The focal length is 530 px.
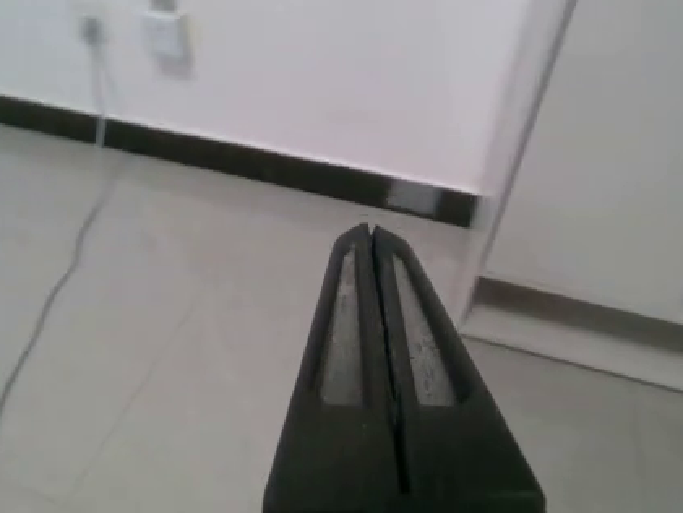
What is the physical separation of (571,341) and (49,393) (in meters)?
0.657

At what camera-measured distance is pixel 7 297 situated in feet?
2.334

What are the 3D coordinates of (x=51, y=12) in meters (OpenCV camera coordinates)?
(-0.441, -0.371, 0.785)

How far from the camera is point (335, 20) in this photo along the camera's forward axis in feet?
2.271

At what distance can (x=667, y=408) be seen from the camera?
0.651 m

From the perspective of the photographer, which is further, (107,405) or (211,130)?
(211,130)

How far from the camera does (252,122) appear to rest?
82.5 cm

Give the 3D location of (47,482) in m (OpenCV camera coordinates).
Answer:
(-0.322, 0.247, 0.557)

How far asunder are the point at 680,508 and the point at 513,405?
0.198 meters

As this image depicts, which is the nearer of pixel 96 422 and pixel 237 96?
pixel 96 422

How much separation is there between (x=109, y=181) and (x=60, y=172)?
89 millimetres

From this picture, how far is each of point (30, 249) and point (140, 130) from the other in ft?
0.854

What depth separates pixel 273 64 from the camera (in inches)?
29.62

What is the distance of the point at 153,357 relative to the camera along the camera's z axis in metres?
0.658

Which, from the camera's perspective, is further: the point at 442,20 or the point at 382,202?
the point at 382,202

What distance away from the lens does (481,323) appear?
2.287 feet

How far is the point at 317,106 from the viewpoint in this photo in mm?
780

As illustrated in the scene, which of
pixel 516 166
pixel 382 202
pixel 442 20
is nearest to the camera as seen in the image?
pixel 516 166

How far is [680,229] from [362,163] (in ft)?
1.457

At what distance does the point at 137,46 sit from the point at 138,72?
0.138 ft

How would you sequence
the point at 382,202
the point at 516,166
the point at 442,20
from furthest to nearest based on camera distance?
the point at 382,202
the point at 442,20
the point at 516,166

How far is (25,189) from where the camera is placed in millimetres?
846

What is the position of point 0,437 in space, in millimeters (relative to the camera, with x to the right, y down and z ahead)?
(-392, 208, 584)
